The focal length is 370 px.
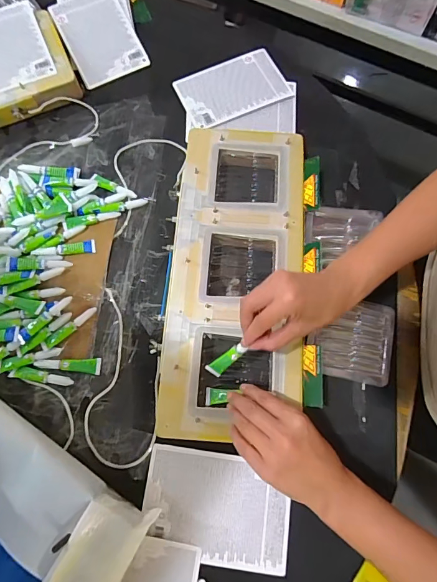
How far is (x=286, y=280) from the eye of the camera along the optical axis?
37.6cm

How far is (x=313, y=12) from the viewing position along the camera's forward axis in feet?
2.227

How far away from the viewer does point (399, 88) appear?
72.9cm

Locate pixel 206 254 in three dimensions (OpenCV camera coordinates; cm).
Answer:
(-1.6, -4.8, 49.5)

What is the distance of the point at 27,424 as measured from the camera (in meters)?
0.413

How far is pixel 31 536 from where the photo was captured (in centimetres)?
34.9

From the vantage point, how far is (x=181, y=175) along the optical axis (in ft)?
1.801

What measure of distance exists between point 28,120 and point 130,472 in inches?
21.60

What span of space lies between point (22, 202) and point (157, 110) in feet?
0.839

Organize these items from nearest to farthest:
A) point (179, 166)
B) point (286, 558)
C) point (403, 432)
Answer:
point (286, 558) → point (403, 432) → point (179, 166)

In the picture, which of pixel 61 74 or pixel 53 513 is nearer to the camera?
pixel 53 513

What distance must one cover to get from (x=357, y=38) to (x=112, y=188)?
52.8 cm

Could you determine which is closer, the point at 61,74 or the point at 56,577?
the point at 56,577

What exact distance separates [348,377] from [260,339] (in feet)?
0.470

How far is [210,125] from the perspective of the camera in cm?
58.8

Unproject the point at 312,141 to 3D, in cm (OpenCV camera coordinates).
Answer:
(14.7, -23.6, 59.0)

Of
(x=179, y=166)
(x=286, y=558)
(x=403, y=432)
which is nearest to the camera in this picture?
(x=286, y=558)

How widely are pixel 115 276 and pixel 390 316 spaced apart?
0.372 meters

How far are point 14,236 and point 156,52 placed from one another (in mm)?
398

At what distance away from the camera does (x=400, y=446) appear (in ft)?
1.519

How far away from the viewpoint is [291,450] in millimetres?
349

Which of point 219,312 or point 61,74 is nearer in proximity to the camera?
point 219,312

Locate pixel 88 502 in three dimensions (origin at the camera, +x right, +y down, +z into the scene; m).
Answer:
(-0.127, 0.207, 0.366)
